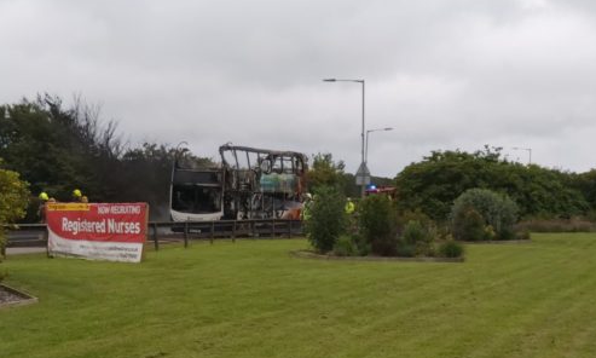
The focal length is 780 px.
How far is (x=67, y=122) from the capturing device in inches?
2022

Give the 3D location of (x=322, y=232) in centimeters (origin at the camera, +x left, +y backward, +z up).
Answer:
(-67, -2179, -150)

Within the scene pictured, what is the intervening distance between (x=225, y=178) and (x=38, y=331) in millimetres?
23139

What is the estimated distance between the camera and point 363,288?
1298 centimetres

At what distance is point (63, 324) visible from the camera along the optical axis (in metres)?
9.00

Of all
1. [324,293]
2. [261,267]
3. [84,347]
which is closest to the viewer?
[84,347]

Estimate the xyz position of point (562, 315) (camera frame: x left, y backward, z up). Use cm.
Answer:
(-357, -1065, -183)

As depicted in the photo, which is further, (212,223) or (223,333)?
(212,223)

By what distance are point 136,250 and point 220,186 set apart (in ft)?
43.2

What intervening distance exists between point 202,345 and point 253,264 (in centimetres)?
921

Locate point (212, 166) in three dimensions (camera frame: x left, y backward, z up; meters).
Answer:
(3.75, -33.91, 0.55)

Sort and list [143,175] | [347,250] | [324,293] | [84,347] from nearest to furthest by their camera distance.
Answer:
1. [84,347]
2. [324,293]
3. [347,250]
4. [143,175]

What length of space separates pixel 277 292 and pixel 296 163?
78.6 ft

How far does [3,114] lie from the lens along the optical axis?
168 feet

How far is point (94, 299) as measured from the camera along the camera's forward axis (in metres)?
11.1

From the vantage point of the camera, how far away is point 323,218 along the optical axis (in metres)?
21.8

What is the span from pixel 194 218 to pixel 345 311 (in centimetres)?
2080

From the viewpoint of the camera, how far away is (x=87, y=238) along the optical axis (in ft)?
64.3

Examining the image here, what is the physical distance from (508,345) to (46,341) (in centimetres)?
489

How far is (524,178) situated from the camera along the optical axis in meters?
45.8

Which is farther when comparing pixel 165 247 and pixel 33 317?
pixel 165 247

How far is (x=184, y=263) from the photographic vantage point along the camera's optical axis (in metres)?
17.4

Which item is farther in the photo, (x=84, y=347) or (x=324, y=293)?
(x=324, y=293)
